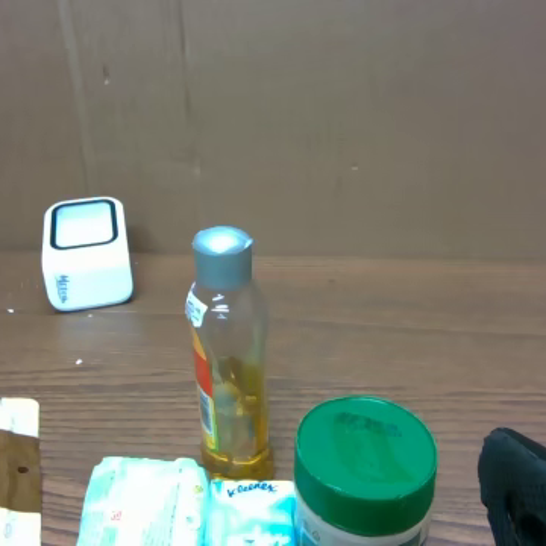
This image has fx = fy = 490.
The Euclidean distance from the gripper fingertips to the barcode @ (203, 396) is 19.8 centimetres.
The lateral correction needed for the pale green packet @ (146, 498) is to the left.
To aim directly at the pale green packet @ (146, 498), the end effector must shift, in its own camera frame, down.
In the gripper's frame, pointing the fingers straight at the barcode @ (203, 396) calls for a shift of 2.5 centimetres left and 11.5 centimetres down.
